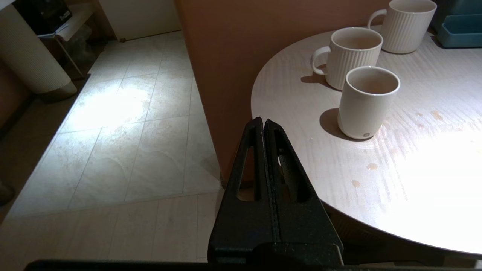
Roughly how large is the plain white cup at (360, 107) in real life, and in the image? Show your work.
Real size ≈ 12.4 cm
Opposite edges: (348, 136), (379, 67)
Apparent size = √((379 − 348)² + (136 − 67)²) = 76 px
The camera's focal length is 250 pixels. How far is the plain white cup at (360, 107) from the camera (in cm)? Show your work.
Depth = focal length × real size / apparent size = 250 × 12.4 / 76 = 40.8 cm
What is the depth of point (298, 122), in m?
0.484
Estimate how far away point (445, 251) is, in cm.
30.1
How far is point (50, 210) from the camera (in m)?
1.277
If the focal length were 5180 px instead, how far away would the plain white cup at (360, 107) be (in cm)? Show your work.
Depth = focal length × real size / apparent size = 5180 × 12.4 / 76 = 845.2 cm
